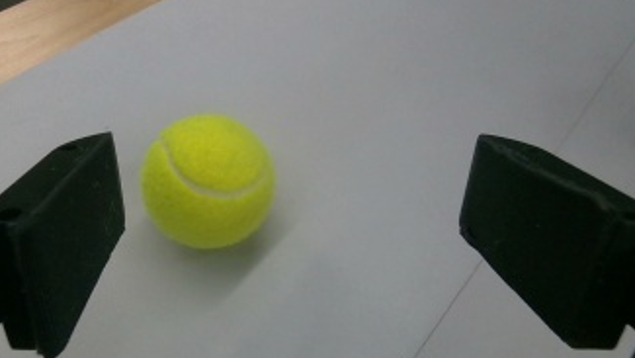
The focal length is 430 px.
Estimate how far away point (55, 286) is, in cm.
7.3
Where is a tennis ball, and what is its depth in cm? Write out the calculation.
Location: (206, 169)
Endpoints: (141, 180), (274, 180)
Size in the image = 274 − 141 = 133 px
True size ≈ 6.2 cm
Depth = focal length × true size / size in the image = 430 × 6.2 / 133 = 20.0 cm
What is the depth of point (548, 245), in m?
0.076
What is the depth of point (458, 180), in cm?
26.7
